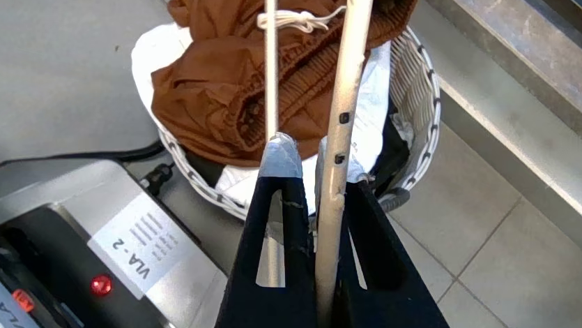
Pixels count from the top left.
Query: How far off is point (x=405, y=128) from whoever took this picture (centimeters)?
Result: 64.1 centimeters
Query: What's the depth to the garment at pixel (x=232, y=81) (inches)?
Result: 19.2 inches
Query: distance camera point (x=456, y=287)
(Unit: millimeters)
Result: 875 millimeters
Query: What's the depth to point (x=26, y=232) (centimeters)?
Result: 55.9 centimeters
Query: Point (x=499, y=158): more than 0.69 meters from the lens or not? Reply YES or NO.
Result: YES
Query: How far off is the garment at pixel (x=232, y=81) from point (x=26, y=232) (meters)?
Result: 0.333 meters
